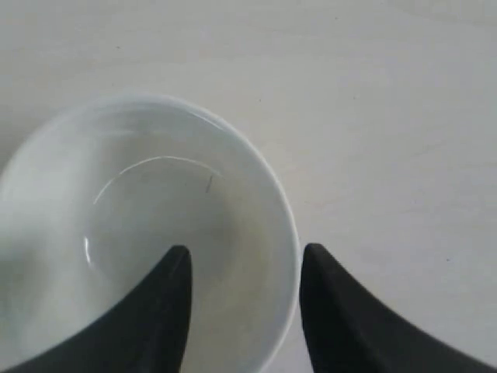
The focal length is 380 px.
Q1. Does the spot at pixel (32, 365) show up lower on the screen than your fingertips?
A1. Yes.

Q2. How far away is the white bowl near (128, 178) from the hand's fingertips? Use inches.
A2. Approximately 4.1 in.

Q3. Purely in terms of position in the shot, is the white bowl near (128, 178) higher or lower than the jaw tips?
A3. Higher.

